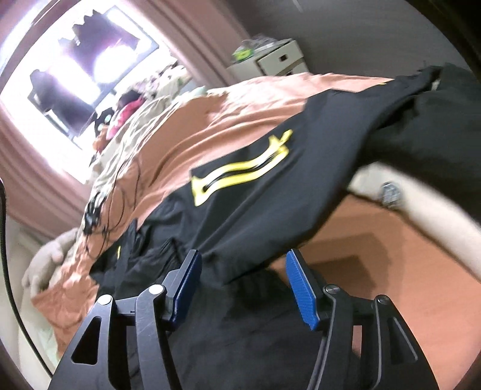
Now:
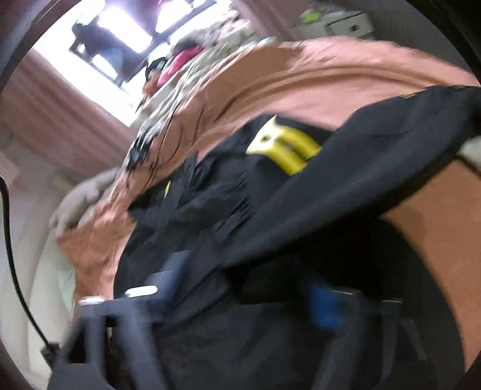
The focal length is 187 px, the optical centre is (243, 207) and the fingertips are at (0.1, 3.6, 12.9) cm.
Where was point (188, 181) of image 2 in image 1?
[131, 247]
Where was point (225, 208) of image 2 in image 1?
[155, 272]
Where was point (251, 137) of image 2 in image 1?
[174, 205]
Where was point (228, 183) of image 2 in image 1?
[157, 249]
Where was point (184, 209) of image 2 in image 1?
[129, 273]
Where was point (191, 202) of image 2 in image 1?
[134, 266]
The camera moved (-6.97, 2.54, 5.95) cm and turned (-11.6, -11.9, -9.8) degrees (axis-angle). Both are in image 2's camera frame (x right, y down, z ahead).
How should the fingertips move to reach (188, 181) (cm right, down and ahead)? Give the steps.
Same point in image 1: (131, 247)
Lens distortion: too large to triangulate
Estimated depth ~ 35.6 cm
Right of the camera ~ -10.9 cm
Down from the camera ~ -5.1 cm
From the fingertips = (right, down, depth) - fingertips = (-10.9, -5.1, 35.6) - (0.1, 3.6, 12.9) = (-11.0, -8.7, 22.7) cm
Would closing now pinch that exact spot? no
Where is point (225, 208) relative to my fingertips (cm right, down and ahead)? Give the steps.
Same point in image 1: (155, 272)
Lens distortion: too large to triangulate
Estimated depth ~ 23.4 cm
Right of the camera = (x - centre x) * depth / focal length = (225 - 243) * 23.4 / 187 = -2.3 cm
Down from the camera = (y - centre y) * depth / focal length = (208 - 207) * 23.4 / 187 = 0.1 cm
From the fingertips = (right, down, depth) - fingertips = (-2.3, 0.1, 23.4) - (0.1, 3.6, 12.9) = (-2.4, -3.5, 10.5) cm
Would closing now pinch that exact spot? no
